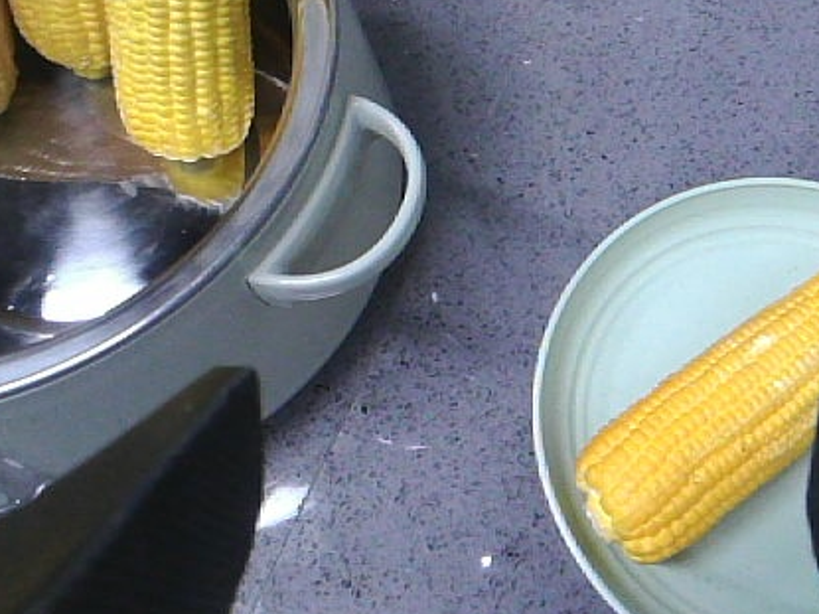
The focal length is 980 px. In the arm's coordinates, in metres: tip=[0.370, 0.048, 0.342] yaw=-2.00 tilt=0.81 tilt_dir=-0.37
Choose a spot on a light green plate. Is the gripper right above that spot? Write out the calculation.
Light green plate: pixel (735, 605)
Spot straight below the gripper: (572, 587)
Gap right in the image ~ 0.059 m
Gap up in the image ~ -0.006 m
Image right, in the arm's axes = (cos(yaw), sin(yaw)) = (cos(-2.00), sin(-2.00)) = (-0.416, -0.909)
Image up, in the arm's axes = (-sin(yaw), cos(yaw)) = (0.909, -0.416)
Move = gap right * image right + gap up * image up = 0.059 * (-0.416, -0.909) + (-0.006) * (0.909, -0.416) = (-0.030, -0.051) m
New position = tip + move = (0.370, 0.048) + (-0.030, -0.051) = (0.340, -0.003) m
Distance to move = sqrt((-0.030)**2 + (-0.051)**2) = 0.059 m
Lined up (within 0.02 m)? 0.059 >= 0.02, so no
